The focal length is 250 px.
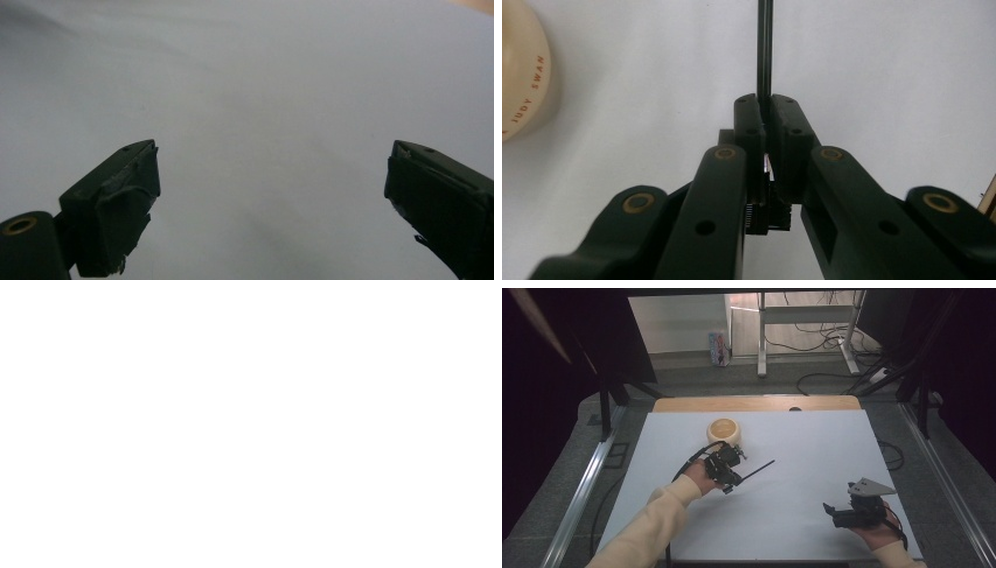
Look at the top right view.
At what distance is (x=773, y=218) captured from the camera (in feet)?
0.332

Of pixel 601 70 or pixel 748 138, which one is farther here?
pixel 601 70

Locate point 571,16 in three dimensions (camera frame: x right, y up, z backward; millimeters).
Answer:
(-108, 75, -152)

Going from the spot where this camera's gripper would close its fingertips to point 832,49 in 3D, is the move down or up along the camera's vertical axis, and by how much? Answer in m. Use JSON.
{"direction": "up", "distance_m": 0.057}

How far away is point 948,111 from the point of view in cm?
18.4

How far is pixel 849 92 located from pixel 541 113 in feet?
0.644

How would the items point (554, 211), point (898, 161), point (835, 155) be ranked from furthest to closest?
point (898, 161) > point (554, 211) > point (835, 155)

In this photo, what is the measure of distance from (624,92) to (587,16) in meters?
0.052

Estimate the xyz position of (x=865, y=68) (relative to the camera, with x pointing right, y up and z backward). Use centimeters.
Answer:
(8.1, 5.0, -17.5)

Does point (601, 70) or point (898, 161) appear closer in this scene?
point (601, 70)

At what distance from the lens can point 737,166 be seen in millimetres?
75

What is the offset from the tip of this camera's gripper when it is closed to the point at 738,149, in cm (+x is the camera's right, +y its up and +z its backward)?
(-0.8, -0.7, 2.4)

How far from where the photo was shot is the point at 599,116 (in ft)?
0.509

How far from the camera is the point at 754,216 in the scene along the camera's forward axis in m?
0.098

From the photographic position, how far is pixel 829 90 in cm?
17.2

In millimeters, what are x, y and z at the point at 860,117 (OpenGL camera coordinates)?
(77, 16, -175)

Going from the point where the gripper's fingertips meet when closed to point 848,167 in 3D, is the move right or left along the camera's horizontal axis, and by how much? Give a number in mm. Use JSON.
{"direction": "right", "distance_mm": 25}

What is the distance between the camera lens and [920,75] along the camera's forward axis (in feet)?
0.591

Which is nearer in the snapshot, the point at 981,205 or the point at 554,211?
the point at 554,211

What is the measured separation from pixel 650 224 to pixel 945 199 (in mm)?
73

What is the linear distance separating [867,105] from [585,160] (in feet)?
0.617

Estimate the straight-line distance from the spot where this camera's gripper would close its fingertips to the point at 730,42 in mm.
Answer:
83

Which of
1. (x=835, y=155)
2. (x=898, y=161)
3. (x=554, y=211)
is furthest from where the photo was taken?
(x=898, y=161)

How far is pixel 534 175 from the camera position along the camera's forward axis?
5.94 inches

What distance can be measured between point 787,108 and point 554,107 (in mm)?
143

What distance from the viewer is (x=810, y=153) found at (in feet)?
0.270

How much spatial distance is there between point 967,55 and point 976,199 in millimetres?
107
